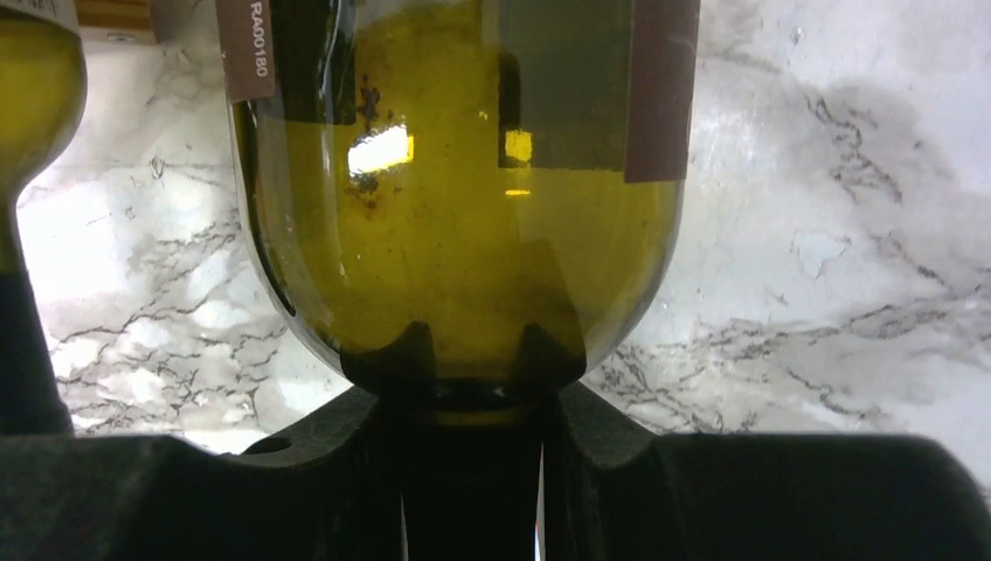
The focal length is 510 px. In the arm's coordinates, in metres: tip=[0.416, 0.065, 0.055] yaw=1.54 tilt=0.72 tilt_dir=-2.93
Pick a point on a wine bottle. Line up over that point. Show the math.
Wine bottle: pixel (42, 67)
Spot straight below the gripper: (506, 316)
Gap right in the image ≈ -0.097 m
Gap up in the image ≈ 0.076 m
Image right, in the arm's axes = (cos(yaw), sin(yaw)) = (cos(1.54), sin(1.54)) = (0.031, 1.000)
Image up, in the arm's axes = (-sin(yaw), cos(yaw)) = (-1.000, 0.031)
Move = gap right · image right + gap up · image up = -0.097 · (0.031, 1.000) + 0.076 · (-1.000, 0.031) = (-0.079, -0.095) m
Target = tip + move = (0.416, 0.065) + (-0.079, -0.095) = (0.337, -0.030) m
Distance to move = √((-0.079)² + (-0.095)²) = 0.124 m
Lined up before moving (within 0.02 m)? 0.124 ≥ 0.02, so no
